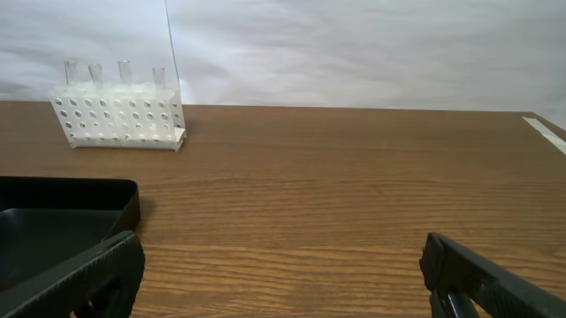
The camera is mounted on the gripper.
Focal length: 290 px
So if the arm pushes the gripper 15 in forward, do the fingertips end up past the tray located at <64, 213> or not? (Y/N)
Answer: Y
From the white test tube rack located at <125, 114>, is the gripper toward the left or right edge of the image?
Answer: right
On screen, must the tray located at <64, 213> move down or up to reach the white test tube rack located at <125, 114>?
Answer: up
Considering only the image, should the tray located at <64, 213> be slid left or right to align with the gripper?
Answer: right
